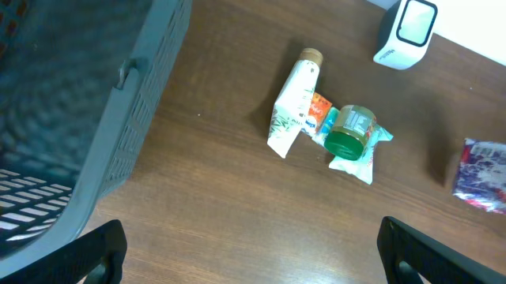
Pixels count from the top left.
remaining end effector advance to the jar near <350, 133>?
32.5 centimetres

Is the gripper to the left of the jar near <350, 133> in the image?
yes

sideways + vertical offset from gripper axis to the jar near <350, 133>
right by 16.3 centimetres; down by 10.5 centimetres

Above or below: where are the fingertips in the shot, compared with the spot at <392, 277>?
above

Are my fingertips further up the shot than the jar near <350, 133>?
no

